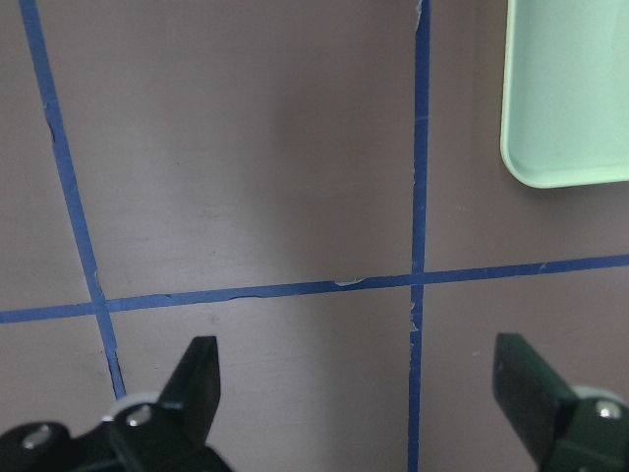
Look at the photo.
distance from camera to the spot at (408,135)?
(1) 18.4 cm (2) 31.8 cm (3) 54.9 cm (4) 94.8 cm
2
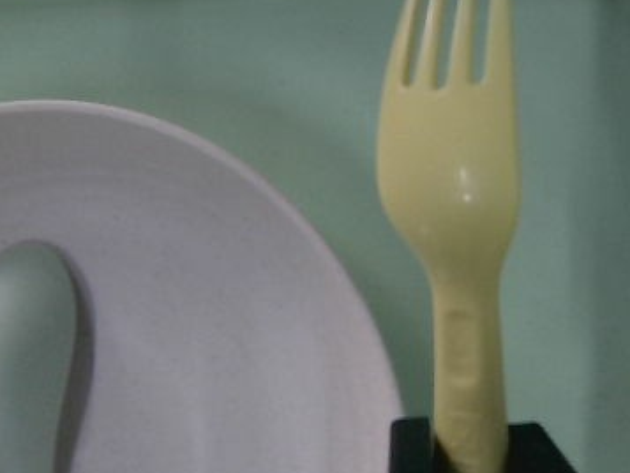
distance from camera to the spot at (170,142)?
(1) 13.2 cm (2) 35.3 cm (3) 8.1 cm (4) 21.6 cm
4
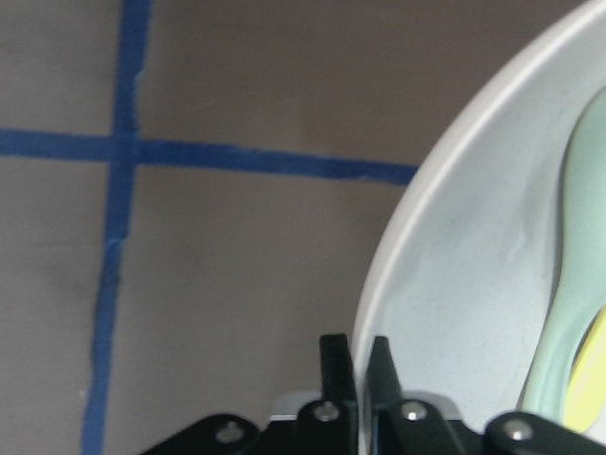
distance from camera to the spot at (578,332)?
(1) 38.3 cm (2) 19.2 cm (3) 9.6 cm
2
